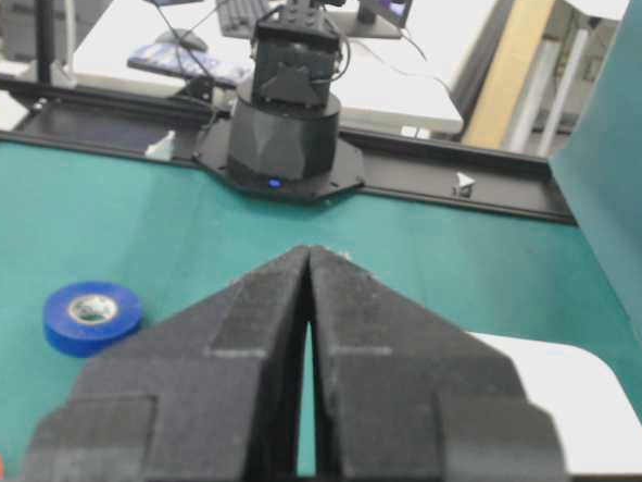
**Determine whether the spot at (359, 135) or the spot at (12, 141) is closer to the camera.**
Pretty sure it's the spot at (12, 141).

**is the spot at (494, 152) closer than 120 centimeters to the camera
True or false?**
true

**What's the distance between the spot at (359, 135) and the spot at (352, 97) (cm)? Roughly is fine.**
Close to 25 centimeters.

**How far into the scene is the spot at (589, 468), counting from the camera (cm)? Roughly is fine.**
Looks like 52 centimeters.

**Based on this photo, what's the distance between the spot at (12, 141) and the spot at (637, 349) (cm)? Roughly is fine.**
Estimated: 69 centimeters.

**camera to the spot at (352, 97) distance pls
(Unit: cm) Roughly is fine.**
Roughly 114 centimeters from the viewpoint.

